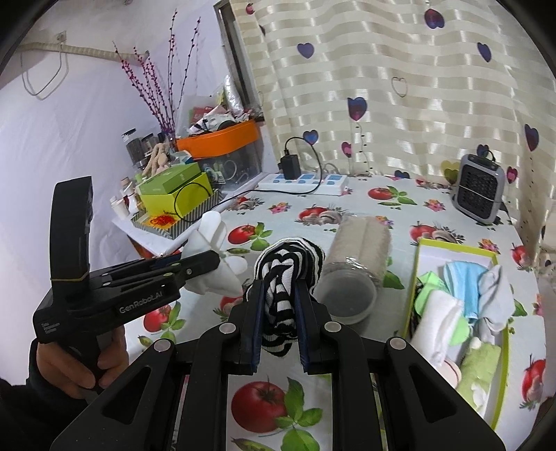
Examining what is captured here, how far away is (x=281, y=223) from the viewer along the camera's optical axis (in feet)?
1.537

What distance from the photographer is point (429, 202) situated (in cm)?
40.7

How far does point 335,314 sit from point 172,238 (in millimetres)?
477

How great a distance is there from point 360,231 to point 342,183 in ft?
0.882

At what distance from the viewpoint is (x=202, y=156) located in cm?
64.5

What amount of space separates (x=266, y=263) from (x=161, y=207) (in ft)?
2.034

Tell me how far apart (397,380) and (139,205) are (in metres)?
0.922

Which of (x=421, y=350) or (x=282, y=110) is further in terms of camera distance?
(x=282, y=110)

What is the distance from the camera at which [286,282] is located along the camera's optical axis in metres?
0.118

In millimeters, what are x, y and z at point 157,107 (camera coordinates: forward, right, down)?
(723, -530, -563)

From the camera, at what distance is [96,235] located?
2.715 ft

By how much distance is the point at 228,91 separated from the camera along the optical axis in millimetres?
611

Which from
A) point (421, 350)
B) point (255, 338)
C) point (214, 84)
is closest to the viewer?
point (255, 338)

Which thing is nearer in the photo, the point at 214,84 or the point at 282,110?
the point at 282,110

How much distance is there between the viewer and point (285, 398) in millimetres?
184

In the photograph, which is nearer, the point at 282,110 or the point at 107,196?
the point at 282,110

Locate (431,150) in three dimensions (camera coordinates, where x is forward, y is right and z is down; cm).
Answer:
(41.0, 39.7, -21.2)

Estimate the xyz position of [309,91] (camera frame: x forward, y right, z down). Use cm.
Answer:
(48.8, 9.1, -39.0)

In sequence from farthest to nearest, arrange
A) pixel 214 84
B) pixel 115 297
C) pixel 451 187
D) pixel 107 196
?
pixel 107 196 → pixel 214 84 → pixel 451 187 → pixel 115 297

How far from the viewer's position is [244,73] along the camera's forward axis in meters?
0.605

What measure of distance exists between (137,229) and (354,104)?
80.5 cm

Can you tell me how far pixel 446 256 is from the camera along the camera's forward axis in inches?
10.20

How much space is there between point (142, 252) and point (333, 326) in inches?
47.45
